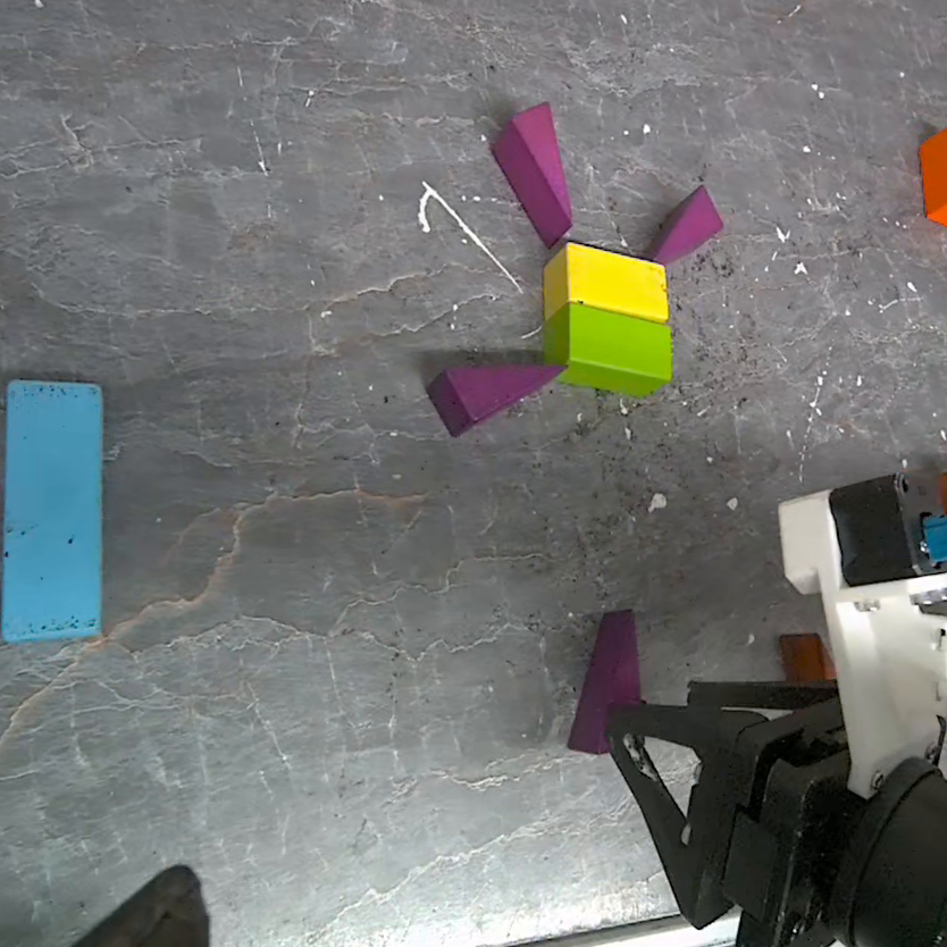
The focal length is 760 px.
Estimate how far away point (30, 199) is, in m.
0.29
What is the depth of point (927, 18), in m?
0.62
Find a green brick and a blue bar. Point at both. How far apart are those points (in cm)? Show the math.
Green brick: at (613, 350), depth: about 37.7 cm
Blue bar: at (52, 411), depth: about 27.3 cm
Difference in the image plane: about 20.9 cm
Depth difference = 37.7 - 27.3 = 10.4 cm
Straight-line distance = sqrt(difference in the image plane^2 + depth difference^2) = sqrt(20.9^2 + 10.4^2) = 23.3 cm
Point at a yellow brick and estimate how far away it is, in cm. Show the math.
Pixel: (598, 278)
Edges: (544, 280), (665, 285)
Apparent size = sqrt((665 - 544)^2 + (285 - 280)^2) = 121 px
Real size: about 6.4 cm
Depth = focal length * real size / apparent size = 760 * 6.4 / 121 = 40.2 cm
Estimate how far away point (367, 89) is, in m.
0.37
